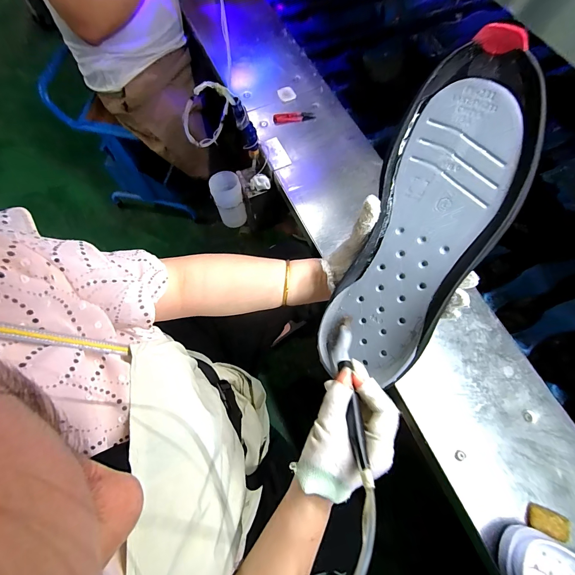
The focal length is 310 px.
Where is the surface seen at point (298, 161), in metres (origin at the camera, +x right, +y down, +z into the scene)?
(0.025, -0.288, 0.705)

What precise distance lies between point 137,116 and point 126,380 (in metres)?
0.954

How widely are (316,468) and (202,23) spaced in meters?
1.119

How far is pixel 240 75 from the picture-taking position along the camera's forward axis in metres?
0.839

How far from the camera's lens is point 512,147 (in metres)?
0.280

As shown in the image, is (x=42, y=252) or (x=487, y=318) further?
(x=487, y=318)

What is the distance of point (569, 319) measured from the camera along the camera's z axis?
0.603 m

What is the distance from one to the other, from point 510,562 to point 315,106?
908mm

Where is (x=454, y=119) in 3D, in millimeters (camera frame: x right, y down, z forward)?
(162, -162, 297)

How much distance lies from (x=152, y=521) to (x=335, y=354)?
0.687 feet

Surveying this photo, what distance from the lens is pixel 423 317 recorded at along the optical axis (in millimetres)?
320

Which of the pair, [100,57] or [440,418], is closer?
[440,418]

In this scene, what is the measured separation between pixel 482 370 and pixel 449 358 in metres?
0.057

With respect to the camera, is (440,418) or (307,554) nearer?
(307,554)

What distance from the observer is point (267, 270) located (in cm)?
38.8

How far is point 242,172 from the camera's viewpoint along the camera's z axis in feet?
2.471

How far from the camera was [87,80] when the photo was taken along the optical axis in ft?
2.980

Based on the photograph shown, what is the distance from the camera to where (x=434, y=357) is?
541mm

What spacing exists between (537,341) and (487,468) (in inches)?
10.96

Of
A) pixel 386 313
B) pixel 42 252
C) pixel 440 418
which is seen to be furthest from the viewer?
pixel 440 418

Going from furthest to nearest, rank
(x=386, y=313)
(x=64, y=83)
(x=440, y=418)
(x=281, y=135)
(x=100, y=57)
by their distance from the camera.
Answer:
(x=64, y=83), (x=100, y=57), (x=281, y=135), (x=440, y=418), (x=386, y=313)

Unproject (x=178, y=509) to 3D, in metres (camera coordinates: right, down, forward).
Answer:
(-0.082, 0.165, 0.230)

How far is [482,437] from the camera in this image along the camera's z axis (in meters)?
0.493
